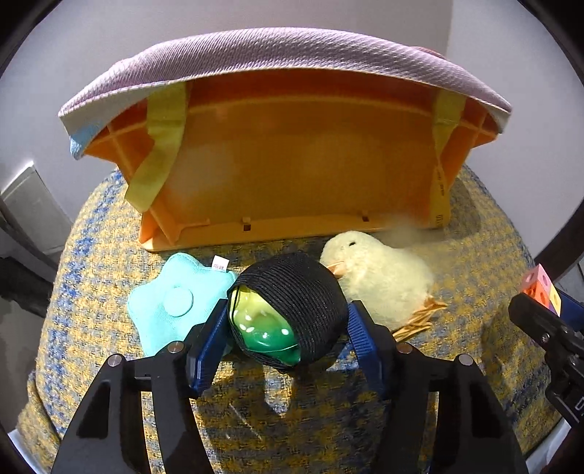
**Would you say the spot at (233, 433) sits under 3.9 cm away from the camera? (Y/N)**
N

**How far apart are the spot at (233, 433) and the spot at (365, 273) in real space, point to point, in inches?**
4.8

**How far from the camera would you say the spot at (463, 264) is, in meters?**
0.159

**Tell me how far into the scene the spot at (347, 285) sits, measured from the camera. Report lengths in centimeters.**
12.2

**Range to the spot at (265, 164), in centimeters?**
12.7

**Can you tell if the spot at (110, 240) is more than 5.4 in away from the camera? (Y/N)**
Y

